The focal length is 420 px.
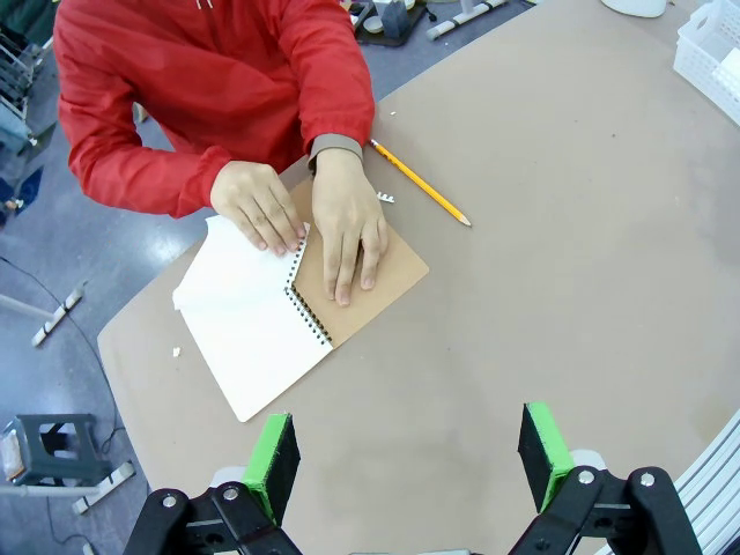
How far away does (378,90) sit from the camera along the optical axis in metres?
1.705

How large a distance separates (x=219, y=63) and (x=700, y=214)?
64.5 centimetres

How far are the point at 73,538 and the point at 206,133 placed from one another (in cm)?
218.9

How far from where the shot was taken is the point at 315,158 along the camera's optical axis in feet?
1.561

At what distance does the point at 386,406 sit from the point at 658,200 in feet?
1.294

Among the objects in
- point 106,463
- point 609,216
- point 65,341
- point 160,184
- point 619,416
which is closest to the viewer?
point 619,416

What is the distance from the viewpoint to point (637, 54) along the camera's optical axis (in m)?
0.466

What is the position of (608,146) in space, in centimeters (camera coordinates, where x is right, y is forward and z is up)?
(29.8, 44.1, 16.9)

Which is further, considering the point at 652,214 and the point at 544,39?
the point at 544,39

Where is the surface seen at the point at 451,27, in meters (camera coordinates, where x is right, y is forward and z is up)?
(0.391, 1.695, 1.205)

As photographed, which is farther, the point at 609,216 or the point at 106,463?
the point at 106,463

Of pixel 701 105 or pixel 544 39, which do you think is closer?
pixel 701 105

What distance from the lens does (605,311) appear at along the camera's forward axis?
39.0 centimetres

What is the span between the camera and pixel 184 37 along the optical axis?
45.5cm

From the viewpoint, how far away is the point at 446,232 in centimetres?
46.4

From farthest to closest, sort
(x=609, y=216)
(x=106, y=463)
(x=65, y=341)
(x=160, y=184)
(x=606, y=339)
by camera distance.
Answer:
(x=65, y=341) > (x=106, y=463) > (x=160, y=184) > (x=609, y=216) > (x=606, y=339)

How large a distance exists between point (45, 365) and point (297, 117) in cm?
218.7

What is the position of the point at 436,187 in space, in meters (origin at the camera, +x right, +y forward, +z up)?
(0.081, 0.485, 0.113)

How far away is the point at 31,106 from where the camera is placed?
301.6cm

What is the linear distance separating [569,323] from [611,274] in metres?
0.074

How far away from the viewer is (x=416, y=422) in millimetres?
410

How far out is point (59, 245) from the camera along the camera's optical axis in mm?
2047

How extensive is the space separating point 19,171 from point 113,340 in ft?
11.469
